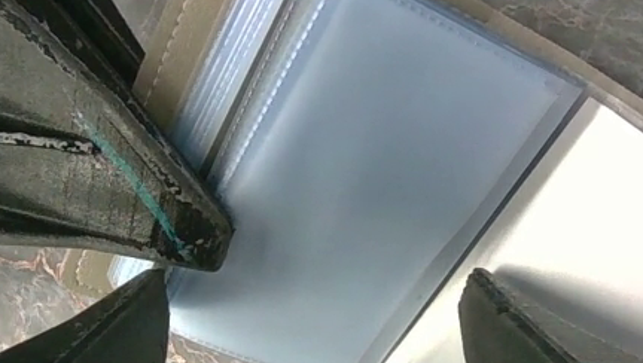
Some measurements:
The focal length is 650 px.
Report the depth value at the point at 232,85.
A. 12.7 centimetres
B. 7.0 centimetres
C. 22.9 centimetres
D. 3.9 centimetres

A

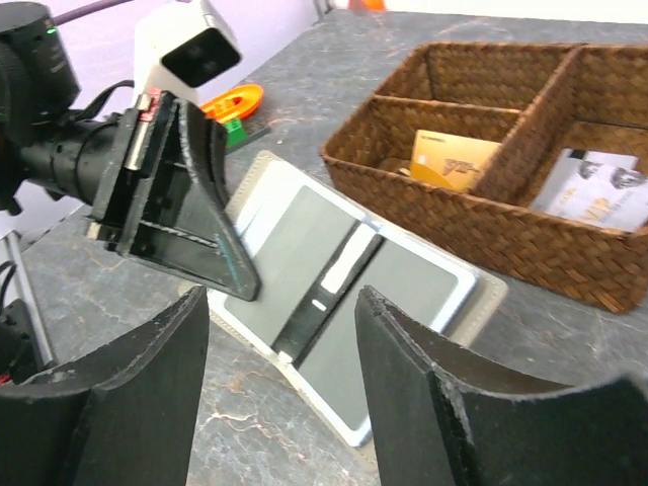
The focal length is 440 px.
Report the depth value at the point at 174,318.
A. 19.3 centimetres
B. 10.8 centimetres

B

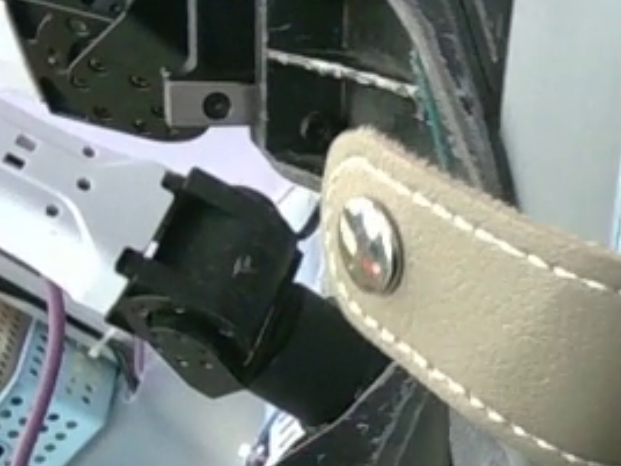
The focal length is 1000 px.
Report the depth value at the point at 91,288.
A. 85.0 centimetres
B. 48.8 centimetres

B

